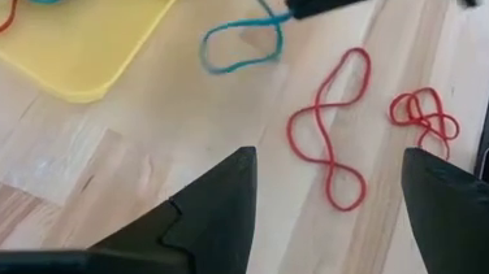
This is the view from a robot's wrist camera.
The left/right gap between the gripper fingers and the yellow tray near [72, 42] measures 14 centimetres left.
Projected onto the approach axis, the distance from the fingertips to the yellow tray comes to 15 centimetres.
